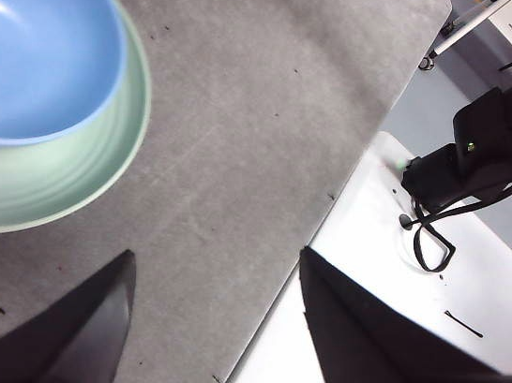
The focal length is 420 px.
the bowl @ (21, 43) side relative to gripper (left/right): Left
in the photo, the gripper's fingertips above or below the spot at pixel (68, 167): Below
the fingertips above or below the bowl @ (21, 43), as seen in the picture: Below
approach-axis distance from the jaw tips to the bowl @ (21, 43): 18 centimeters
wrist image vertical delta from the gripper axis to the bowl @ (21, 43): 4 centimeters up
